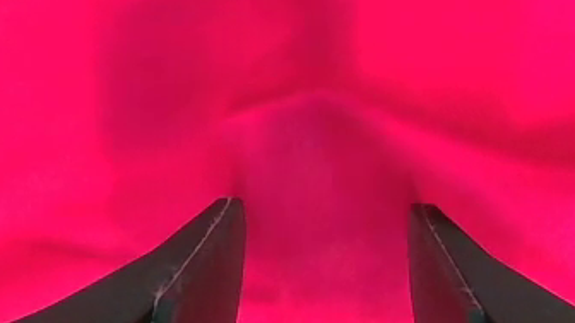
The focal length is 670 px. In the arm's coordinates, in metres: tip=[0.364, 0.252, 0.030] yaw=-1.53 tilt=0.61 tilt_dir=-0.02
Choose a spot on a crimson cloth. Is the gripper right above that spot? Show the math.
Crimson cloth: at (79, 19)
Spot straight below the gripper: (321, 205)
Error right in the picture ~ -0.050 m
Error up in the picture ~ 0.043 m
Picture right, in the arm's axes = (cos(yaw), sin(yaw)) = (cos(-1.53), sin(-1.53)) = (0.041, -0.999)
Picture up, in the arm's axes = (-sin(yaw), cos(yaw)) = (0.999, 0.041)
Move = error right * picture right + error up * picture up = -0.050 * (0.041, -0.999) + 0.043 * (0.999, 0.041) = (0.041, 0.052) m
New position = tip + move = (0.364, 0.252) + (0.041, 0.052) = (0.405, 0.304) m
Distance to move = sqrt(0.041**2 + 0.052**2) = 0.066 m
Lined up (within 0.02 m)? 0.066 >= 0.02, so no
